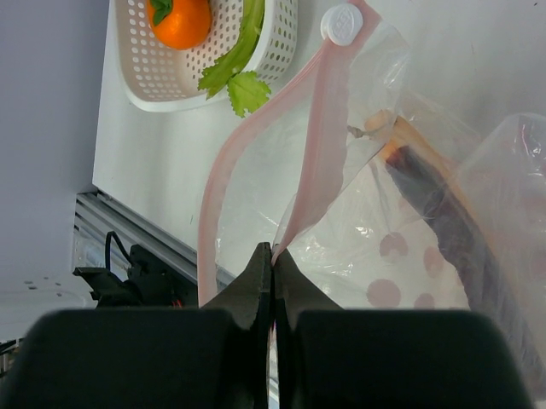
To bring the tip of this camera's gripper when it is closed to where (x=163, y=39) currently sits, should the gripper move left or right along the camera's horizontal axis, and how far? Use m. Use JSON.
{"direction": "left", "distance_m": 0.137}

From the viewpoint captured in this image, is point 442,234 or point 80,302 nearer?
point 442,234

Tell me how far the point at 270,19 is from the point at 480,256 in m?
0.277

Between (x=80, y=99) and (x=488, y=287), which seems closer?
(x=488, y=287)

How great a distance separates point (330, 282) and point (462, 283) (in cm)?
13.3

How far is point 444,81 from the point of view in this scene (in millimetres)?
293

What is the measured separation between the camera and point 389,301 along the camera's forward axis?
1.129ft

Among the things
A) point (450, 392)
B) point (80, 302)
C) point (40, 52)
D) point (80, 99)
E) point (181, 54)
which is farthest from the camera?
point (80, 99)

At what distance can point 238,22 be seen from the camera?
404 mm

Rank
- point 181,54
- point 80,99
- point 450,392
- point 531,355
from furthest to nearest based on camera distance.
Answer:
point 80,99, point 181,54, point 531,355, point 450,392

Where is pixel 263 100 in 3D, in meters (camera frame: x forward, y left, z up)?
(0.306, 0.012, 0.098)

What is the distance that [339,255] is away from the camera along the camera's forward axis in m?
0.370

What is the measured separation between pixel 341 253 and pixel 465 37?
0.232 metres

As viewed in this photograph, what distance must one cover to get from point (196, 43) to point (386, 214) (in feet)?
1.015

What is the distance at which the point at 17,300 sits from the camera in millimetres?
333

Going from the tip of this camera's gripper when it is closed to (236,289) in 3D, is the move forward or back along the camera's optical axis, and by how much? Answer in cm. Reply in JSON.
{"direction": "back", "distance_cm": 5.6}

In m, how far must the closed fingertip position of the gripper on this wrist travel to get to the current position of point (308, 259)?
0.246

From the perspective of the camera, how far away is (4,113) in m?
0.534

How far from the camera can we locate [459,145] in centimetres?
29.5

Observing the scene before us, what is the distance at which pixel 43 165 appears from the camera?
609mm

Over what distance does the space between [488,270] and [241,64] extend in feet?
0.975

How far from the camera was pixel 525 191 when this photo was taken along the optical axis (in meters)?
0.273

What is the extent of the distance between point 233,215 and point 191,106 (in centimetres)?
16.8

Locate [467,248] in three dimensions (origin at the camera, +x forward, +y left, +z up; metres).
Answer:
(0.297, -0.171, -0.036)

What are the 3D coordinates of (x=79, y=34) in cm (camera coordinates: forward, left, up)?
(57.2, 34.1, 30.1)

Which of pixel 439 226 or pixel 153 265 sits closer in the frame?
pixel 439 226

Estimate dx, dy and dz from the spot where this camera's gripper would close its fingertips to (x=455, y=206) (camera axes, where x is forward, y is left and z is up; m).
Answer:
(0.151, -0.164, 0.021)
